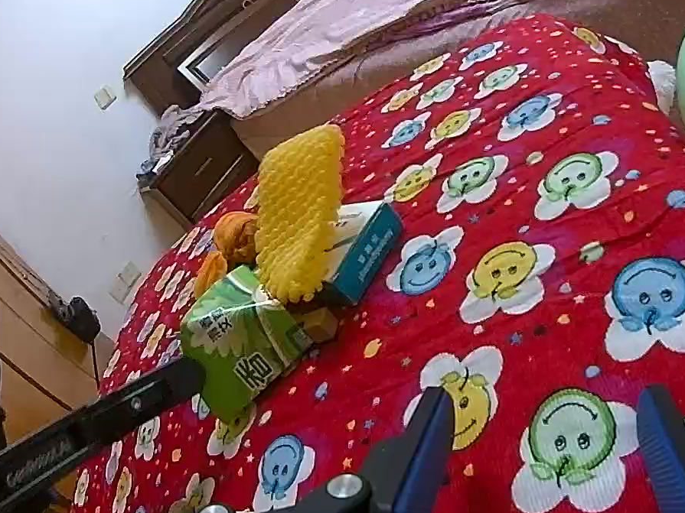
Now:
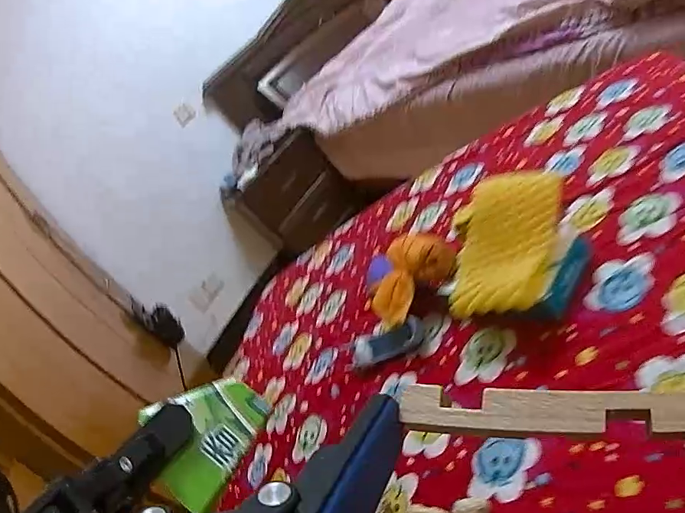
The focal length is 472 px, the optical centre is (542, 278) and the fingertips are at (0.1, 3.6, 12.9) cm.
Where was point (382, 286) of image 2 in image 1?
[203, 268]
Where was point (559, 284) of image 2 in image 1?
[351, 263]
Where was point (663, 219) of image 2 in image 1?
[486, 184]
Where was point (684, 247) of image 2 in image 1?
[501, 215]
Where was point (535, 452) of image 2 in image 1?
[310, 462]
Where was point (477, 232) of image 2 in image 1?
[265, 208]
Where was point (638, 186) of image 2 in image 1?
[469, 148]
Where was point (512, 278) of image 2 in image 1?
[292, 259]
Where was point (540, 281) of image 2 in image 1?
[324, 261]
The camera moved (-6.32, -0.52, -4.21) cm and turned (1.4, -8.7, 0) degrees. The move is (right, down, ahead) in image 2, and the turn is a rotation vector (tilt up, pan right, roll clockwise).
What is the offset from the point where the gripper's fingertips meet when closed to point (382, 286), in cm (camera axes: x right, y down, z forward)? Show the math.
Same point in image 1: (203, 268)
Lens distortion: too large to triangulate
Depth ≈ 30.3 cm
Right of the camera ≈ -10.8 cm
Down from the camera ≈ 0.5 cm
From the fingertips = (right, down, depth) - fingertips = (-10.8, 0.5, 30.3) - (0.1, 3.6, 12.9) = (-10.9, -3.1, 17.4) cm
If I closed now, would that point be between the fingertips? no
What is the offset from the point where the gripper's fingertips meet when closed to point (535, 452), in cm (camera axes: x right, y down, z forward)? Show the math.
Same point in image 1: (310, 462)
Lens distortion: too large to triangulate
Depth ≈ 21.0 cm
Right of the camera ≈ -0.4 cm
Down from the camera ≈ 8.1 cm
From the fingertips = (right, down, depth) - fingertips = (-0.4, 8.1, 21.0) - (0.1, 3.6, 12.9) = (-0.5, 4.5, 8.1) cm
If I closed now, would that point be between the fingertips? no
